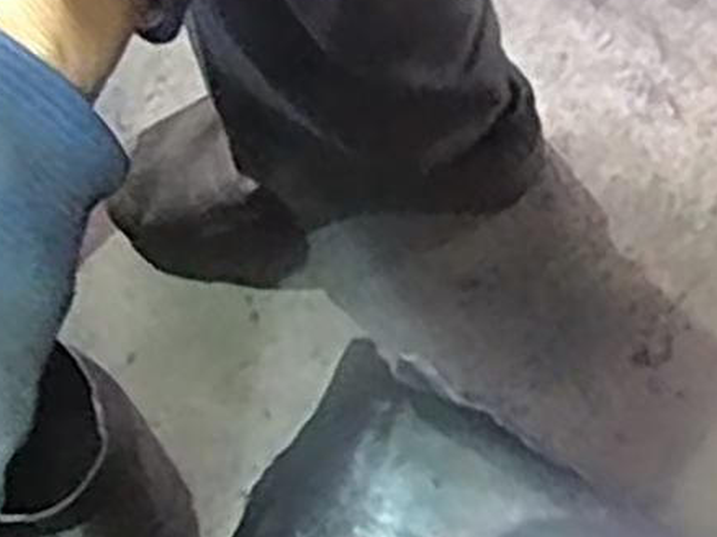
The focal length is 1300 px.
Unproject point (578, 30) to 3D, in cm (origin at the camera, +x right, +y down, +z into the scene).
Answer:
(13.8, -14.8, 82.4)

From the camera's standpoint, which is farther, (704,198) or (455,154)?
(704,198)

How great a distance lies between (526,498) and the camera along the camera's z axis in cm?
73.0

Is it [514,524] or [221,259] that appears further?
[221,259]

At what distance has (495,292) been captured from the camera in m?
0.784

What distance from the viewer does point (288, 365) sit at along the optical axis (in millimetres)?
776

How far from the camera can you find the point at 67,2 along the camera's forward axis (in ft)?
0.869

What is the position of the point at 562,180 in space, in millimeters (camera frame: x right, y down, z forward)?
(124, -53, 799)

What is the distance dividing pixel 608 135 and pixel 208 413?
0.972 ft

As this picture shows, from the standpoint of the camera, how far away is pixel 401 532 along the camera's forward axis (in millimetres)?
734

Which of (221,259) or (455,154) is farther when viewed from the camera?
(221,259)

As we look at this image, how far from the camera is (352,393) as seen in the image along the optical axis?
0.751 m

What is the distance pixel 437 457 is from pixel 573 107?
235mm

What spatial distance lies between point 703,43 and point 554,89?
9.5cm

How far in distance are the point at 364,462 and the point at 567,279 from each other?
16.6 centimetres

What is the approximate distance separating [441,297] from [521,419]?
90 mm

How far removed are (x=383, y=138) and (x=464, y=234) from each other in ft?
0.538

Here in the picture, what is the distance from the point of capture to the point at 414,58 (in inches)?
23.71

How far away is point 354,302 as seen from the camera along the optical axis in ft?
2.589

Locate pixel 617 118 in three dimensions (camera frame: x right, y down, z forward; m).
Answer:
(0.159, -0.092, 0.806)

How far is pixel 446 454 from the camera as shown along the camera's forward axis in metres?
0.744
